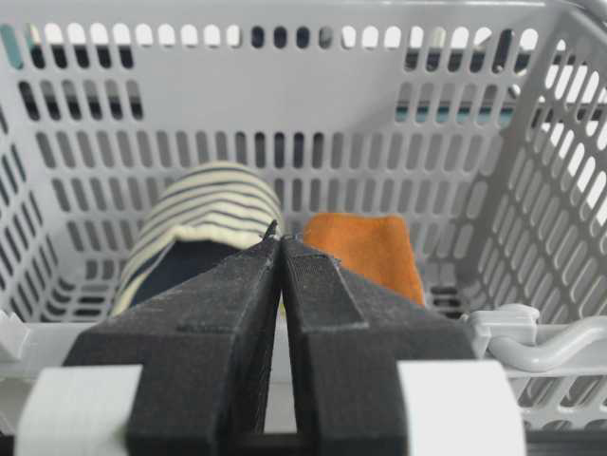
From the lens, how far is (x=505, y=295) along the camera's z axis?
0.461 m

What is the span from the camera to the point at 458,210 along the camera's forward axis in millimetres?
519

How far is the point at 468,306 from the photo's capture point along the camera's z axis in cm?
49.7

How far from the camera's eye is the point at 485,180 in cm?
49.9

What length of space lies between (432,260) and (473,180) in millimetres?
85

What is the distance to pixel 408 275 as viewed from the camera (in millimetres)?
398

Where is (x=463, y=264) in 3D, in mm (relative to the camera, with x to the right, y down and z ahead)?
(152, 36, 539)

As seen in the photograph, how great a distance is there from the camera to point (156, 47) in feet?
1.343

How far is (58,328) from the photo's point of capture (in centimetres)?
21.3

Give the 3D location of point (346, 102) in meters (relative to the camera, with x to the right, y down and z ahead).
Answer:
(0.039, -0.089, 0.442)

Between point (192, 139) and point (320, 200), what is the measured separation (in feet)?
0.382

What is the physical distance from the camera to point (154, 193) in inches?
19.38

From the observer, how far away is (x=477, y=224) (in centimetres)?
51.5

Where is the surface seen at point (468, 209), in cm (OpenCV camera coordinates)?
(15.0, -1.3, 51.6)
